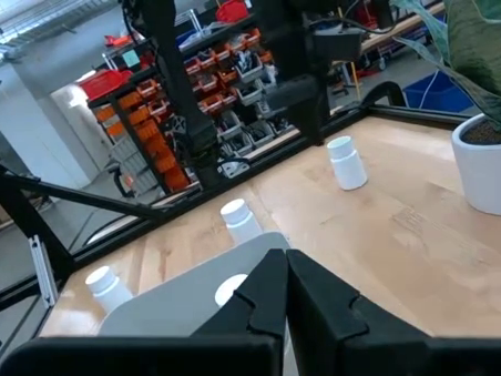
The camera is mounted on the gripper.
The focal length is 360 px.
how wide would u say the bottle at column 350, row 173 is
4.0 centimetres
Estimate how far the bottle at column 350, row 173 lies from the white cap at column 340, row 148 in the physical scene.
4.0 centimetres
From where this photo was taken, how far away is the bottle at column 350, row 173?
51.1 centimetres
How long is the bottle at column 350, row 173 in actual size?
7.7 centimetres
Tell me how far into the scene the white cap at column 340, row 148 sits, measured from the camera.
50.0 centimetres
